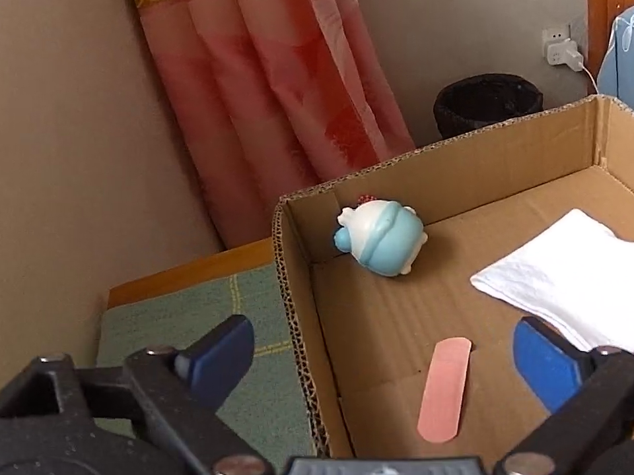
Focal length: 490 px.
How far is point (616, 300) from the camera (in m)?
0.253
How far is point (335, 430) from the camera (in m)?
0.209
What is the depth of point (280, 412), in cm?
26.9
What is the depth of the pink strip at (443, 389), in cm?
25.1
